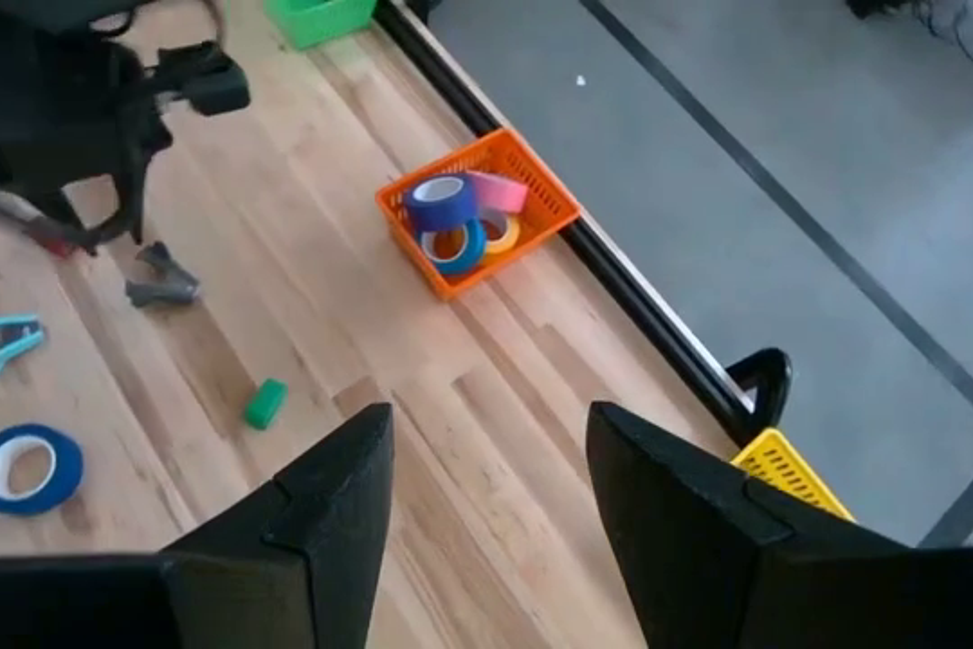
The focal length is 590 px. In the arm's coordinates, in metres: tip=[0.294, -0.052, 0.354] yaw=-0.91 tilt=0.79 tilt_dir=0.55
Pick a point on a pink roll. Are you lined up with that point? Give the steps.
Pink roll: at (501, 195)
Where the gripper would land if it went straight down: (403, 547)
Gap right in the picture ~ 0.078 m
Gap up in the picture ~ 0.296 m
Picture right, in the arm's axes = (cos(yaw), sin(yaw)) = (cos(-0.91), sin(-0.91)) = (0.614, -0.790)
Picture up, in the arm's axes = (-sin(yaw), cos(yaw)) = (0.790, 0.614)
Move = gap right * picture right + gap up * picture up = 0.078 * (0.614, -0.790) + 0.296 * (0.790, 0.614) = (0.282, 0.120) m
Target = tip + move = (0.294, -0.052) + (0.282, 0.120) = (0.576, 0.068) m
Distance to move = sqrt(0.282**2 + 0.120**2) = 0.306 m
Lined up (within 0.02 m)? 0.306 >= 0.02, so no
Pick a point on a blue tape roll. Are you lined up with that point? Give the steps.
Blue tape roll: at (22, 438)
Where the gripper would land if it went straight down: (403, 547)
Gap right in the picture ~ -0.275 m
Gap up in the picture ~ 0.065 m
Picture right, in the arm's axes = (cos(yaw), sin(yaw)) = (cos(-0.91), sin(-0.91)) = (0.614, -0.790)
Picture up, in the arm's axes = (-sin(yaw), cos(yaw)) = (0.790, 0.614)
Move = gap right * picture right + gap up * picture up = -0.275 * (0.614, -0.790) + 0.065 * (0.790, 0.614) = (-0.117, 0.257) m
Target = tip + move = (0.294, -0.052) + (-0.117, 0.257) = (0.177, 0.205) m
Distance to move = sqrt((-0.117)**2 + 0.257**2) = 0.282 m
Lined up (within 0.02 m)? 0.282 >= 0.02, so no
